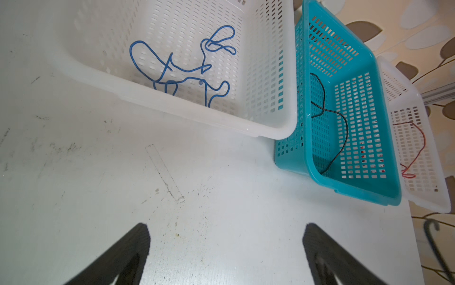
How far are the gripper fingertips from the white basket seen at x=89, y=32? 21.0 cm
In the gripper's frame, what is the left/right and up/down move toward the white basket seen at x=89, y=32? 13.4 cm left, then 10.8 cm up
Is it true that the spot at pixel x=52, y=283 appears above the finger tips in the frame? no
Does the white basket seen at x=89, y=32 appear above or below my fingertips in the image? above
